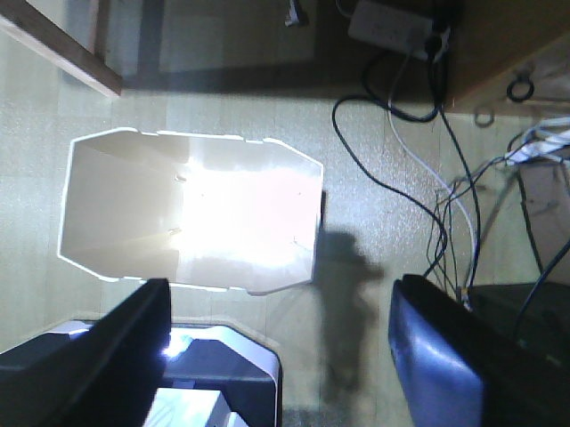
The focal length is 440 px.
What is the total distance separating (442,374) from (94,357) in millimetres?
66

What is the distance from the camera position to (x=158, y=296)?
0.332 ft

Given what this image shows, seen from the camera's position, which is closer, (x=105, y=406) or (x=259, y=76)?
(x=105, y=406)

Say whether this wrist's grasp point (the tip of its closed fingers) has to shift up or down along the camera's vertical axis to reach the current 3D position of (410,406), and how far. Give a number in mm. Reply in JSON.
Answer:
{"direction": "down", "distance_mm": 20}

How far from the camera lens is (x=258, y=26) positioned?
1.020 meters

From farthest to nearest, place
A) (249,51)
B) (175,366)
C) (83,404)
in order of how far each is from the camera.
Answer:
1. (249,51)
2. (175,366)
3. (83,404)

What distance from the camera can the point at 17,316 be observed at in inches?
38.82

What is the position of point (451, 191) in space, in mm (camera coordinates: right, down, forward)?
(374, -16, 1000)

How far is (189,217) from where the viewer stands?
2.916 feet

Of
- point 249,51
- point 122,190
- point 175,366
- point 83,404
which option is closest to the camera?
point 83,404

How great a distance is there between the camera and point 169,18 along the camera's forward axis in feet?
3.330

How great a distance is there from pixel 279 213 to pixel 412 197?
314 millimetres

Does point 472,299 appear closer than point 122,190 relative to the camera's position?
No

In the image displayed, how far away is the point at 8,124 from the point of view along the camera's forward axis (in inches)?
39.40

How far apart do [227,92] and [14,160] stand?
503mm

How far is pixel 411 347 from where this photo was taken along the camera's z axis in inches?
4.08

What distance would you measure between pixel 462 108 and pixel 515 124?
130 mm

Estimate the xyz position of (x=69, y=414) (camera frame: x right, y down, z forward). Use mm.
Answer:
(-30, 29, 60)

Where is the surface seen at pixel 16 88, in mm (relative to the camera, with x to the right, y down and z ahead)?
(-614, -252, 1005)

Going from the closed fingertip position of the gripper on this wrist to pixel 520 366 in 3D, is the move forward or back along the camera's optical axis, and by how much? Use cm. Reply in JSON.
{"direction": "back", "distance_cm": 4.7}

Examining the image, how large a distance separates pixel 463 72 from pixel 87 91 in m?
0.824

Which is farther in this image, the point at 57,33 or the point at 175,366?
the point at 175,366

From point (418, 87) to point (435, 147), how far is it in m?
0.141

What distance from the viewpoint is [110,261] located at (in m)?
0.582

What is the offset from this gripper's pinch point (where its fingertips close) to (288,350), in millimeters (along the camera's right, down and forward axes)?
(4, 311, 871)

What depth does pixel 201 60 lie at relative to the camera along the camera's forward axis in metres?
1.014

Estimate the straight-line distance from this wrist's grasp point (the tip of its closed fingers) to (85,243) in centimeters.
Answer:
51.7
